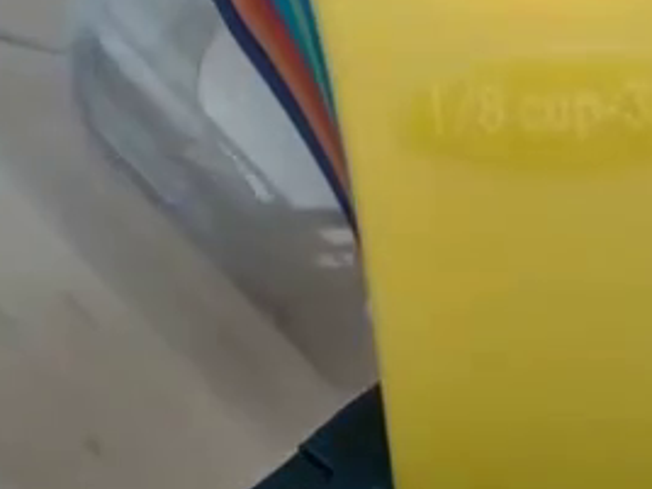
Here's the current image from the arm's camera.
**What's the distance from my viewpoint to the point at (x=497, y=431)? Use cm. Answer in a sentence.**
In this image, the depth of the point at (x=497, y=431) is roughly 6.1 centimeters.

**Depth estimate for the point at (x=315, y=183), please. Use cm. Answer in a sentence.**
Seen from the camera, the point at (x=315, y=183) lies at a depth of 16.4 centimeters.

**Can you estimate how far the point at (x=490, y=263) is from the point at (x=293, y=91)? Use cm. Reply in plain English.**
Straight-line distance, the point at (x=293, y=91) to the point at (x=490, y=263): 2.5 centimeters.

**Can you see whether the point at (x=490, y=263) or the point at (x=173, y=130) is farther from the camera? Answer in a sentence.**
Depth comparison of the point at (x=490, y=263) and the point at (x=173, y=130): the farther is the point at (x=173, y=130).

